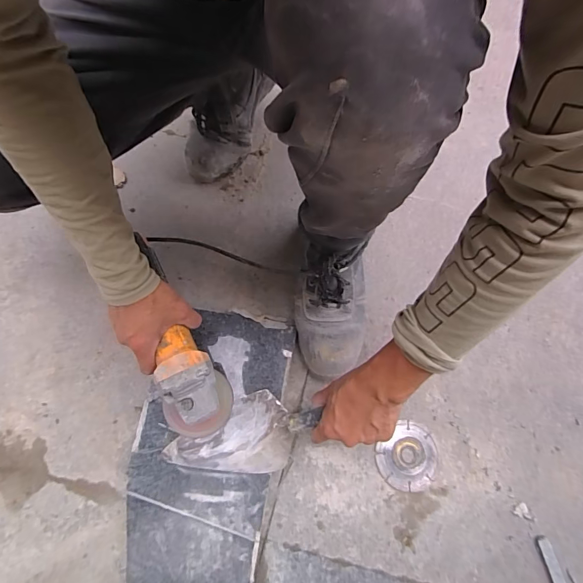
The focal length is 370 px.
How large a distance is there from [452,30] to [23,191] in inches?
17.23

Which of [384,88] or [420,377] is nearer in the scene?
[384,88]

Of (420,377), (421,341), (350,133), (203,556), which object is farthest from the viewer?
(203,556)

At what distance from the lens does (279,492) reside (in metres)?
0.548

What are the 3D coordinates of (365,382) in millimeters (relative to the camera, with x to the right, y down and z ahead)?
(81, 101, 412)

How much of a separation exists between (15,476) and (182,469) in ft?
0.807

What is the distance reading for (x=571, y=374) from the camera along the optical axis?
61.4 centimetres

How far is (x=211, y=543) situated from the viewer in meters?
0.507

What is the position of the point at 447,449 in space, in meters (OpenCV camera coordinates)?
(0.240, 0.243, 0.575)

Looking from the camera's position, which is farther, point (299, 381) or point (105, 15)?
point (299, 381)

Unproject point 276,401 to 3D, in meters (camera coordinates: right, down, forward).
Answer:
(-0.023, 0.165, 0.562)

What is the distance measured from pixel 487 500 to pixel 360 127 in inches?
23.58

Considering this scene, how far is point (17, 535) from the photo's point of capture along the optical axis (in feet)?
1.716

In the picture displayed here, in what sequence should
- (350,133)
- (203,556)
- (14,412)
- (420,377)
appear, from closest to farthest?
(350,133), (420,377), (203,556), (14,412)

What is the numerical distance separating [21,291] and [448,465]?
0.740m

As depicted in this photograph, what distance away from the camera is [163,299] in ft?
1.495

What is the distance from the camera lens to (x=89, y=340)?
598mm

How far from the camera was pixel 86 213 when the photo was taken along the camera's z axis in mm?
375

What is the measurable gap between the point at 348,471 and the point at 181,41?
590mm

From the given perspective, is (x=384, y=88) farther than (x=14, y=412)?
No

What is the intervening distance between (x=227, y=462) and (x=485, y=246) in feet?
1.455

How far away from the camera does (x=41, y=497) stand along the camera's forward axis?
0.535m

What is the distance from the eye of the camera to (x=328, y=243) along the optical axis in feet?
1.537
